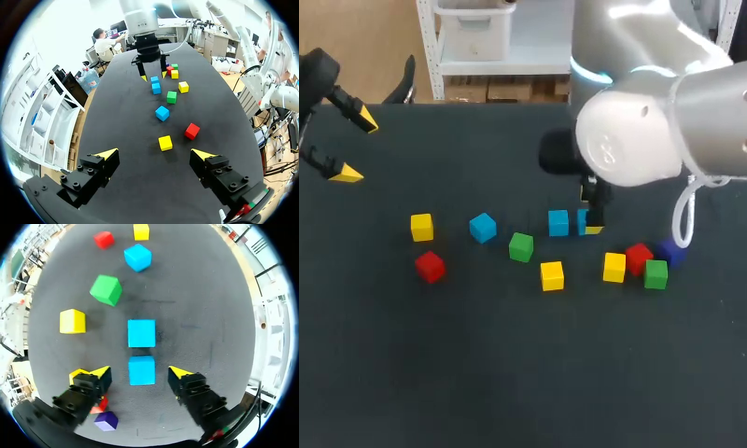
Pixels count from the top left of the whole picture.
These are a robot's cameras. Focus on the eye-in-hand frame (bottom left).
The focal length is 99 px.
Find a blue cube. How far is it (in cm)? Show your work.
Pixel: (141, 369)
Opposite edges: (128, 370), (155, 370)
Apparent size = 155 − 128 = 27 px
Actual size ≈ 3.0 cm
Distance from the camera = focal length × actual size ÷ apparent size = 99 × 3.0 ÷ 27 = 11.0 cm
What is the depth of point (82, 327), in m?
0.130
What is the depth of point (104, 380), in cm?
9.2
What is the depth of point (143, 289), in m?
0.139
